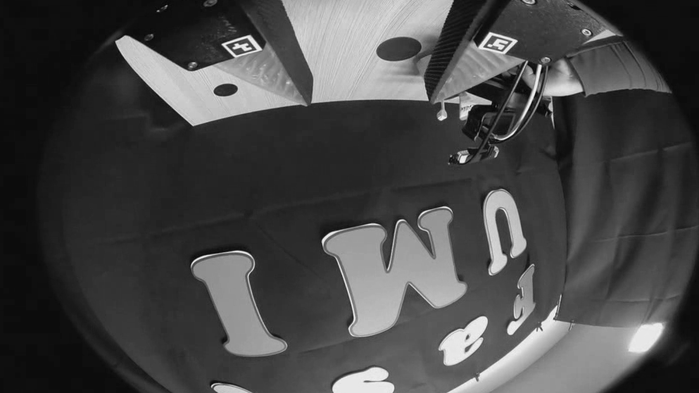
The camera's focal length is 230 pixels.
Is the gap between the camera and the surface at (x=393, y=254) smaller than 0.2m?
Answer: no
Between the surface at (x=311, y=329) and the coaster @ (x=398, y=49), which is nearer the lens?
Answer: the coaster @ (x=398, y=49)
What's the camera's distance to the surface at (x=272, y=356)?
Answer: 0.360m
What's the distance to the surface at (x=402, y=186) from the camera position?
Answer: 0.521m
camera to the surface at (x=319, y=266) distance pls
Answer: 0.433m
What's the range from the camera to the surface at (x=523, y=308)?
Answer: 0.612m
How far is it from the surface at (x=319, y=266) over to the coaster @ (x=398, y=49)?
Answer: 0.506m
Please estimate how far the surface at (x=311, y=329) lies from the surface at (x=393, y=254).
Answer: 0.268m
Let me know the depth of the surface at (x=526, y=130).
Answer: 0.665m
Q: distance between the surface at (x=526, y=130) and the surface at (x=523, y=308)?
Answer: 0.843m
